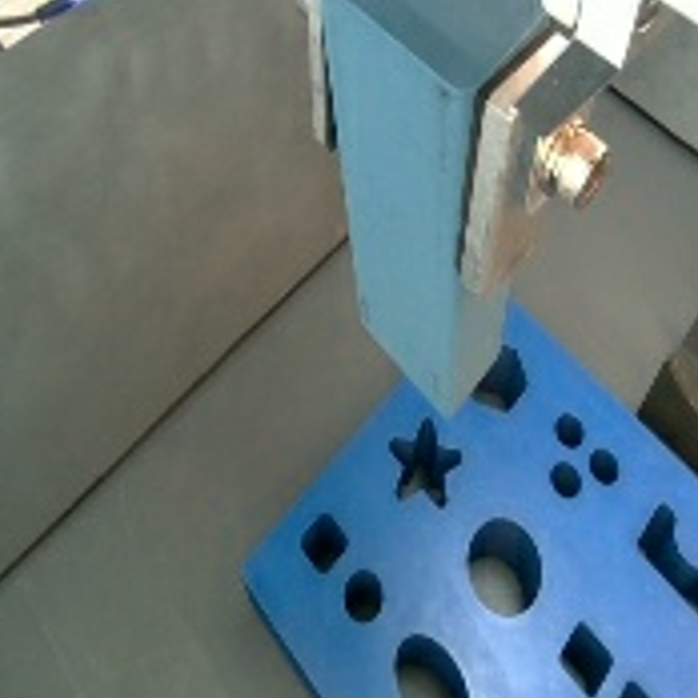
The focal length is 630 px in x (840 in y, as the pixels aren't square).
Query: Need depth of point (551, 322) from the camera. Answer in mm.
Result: 487mm.
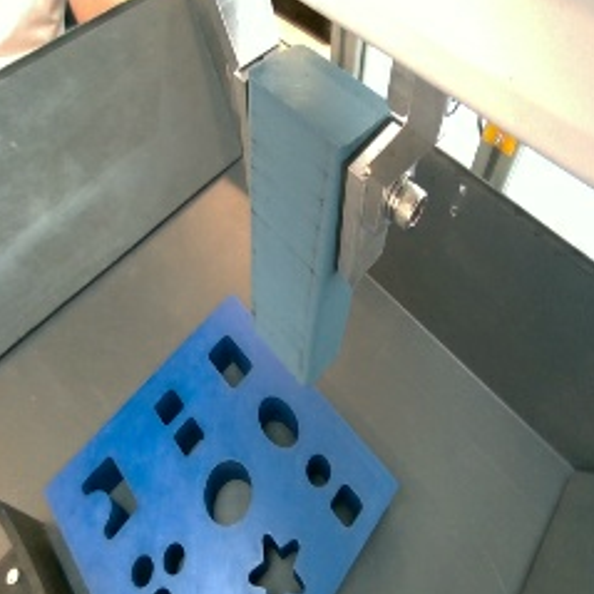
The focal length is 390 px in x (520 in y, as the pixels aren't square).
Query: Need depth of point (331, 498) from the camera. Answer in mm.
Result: 340mm.
